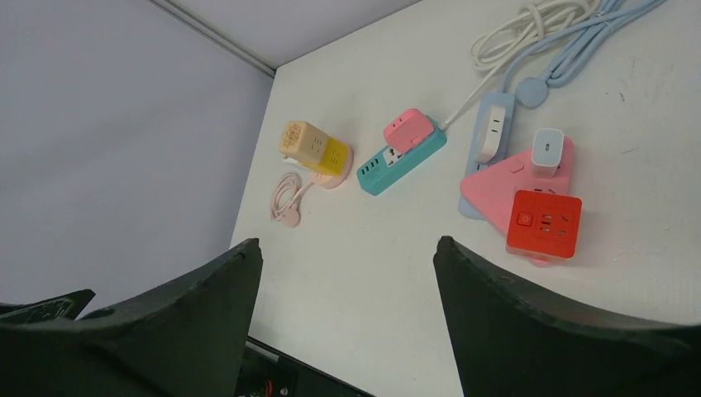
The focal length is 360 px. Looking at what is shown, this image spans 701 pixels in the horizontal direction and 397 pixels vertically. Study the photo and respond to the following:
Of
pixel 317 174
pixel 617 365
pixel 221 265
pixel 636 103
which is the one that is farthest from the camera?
pixel 317 174

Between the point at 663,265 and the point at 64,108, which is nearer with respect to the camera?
the point at 663,265

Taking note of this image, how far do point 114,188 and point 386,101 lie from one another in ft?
2.051

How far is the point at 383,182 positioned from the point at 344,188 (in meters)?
0.110

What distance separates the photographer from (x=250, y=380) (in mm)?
647

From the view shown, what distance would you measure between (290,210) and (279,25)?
1.498ft

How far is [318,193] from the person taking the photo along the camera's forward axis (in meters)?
0.728

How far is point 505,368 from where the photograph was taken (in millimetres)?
84

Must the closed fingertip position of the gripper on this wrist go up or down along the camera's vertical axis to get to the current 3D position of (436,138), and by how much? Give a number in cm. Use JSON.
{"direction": "up", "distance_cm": 10.7}

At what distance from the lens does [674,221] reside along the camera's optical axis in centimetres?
34.2

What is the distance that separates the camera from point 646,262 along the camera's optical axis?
348mm

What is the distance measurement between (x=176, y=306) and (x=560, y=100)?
0.504 m

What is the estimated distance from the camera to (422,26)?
66.8 cm

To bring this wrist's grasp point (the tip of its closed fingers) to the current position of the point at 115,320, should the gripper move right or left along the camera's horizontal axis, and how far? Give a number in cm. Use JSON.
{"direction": "left", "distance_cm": 4.2}

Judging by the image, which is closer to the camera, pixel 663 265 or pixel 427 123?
pixel 663 265

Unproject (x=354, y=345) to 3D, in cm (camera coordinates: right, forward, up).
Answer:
(1.2, 56.1, -23.2)

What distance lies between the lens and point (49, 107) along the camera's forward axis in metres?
0.724

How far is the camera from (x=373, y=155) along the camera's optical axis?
654 mm

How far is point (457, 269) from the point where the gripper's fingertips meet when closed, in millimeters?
49

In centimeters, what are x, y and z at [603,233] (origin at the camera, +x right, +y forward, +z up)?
(27.6, 37.9, -3.9)

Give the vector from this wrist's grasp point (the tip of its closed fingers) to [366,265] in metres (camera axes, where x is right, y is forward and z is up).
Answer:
(0.034, 0.440, -0.094)

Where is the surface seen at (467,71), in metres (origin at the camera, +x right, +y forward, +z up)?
(0.192, 0.568, 0.200)

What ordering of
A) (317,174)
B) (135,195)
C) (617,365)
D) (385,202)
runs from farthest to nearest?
(135,195), (317,174), (385,202), (617,365)

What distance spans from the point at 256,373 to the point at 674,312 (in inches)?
24.23

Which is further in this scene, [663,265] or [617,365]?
[663,265]

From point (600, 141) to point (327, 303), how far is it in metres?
0.463

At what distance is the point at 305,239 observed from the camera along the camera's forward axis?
0.714 metres
